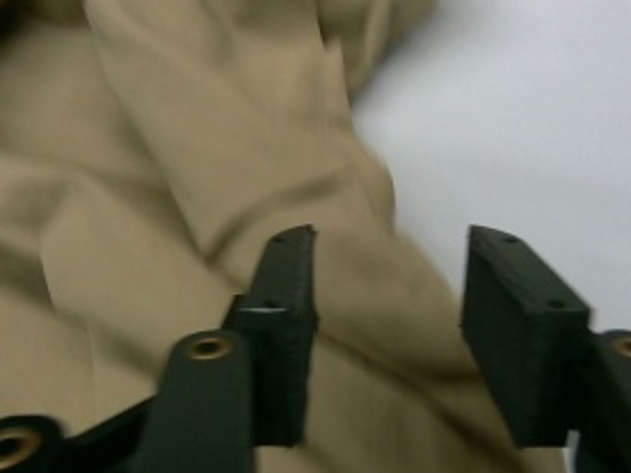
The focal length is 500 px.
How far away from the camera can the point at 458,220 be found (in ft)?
0.577

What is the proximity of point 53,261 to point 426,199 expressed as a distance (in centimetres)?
13.3

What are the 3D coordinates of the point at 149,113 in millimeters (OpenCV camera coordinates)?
(-61, -46, 188)

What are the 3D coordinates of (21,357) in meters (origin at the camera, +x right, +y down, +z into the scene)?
(-0.091, 0.038, 0.160)

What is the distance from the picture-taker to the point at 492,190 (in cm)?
18.1

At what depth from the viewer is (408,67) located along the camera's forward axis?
0.727 ft

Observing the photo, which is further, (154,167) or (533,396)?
(154,167)

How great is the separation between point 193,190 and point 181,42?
6.3cm

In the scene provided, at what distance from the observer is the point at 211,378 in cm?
6.2

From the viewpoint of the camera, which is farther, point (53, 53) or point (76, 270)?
point (53, 53)

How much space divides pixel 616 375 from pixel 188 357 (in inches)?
2.13

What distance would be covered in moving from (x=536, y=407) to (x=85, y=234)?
16.0cm

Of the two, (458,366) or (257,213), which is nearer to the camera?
(458,366)

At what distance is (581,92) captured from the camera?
20.4 cm

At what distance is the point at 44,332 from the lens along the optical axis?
0.548ft

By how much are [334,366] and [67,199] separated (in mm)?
119

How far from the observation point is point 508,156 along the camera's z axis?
0.189m

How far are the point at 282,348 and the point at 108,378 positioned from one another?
0.098m

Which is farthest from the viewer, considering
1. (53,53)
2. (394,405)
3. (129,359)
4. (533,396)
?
(53,53)

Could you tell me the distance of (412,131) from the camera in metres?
0.201

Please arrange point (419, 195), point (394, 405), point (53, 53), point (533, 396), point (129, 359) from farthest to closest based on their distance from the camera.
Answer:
point (53, 53) → point (419, 195) → point (129, 359) → point (394, 405) → point (533, 396)

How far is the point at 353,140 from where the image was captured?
0.644 feet

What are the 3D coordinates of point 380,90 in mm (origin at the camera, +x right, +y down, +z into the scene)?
(29, -64, 215)
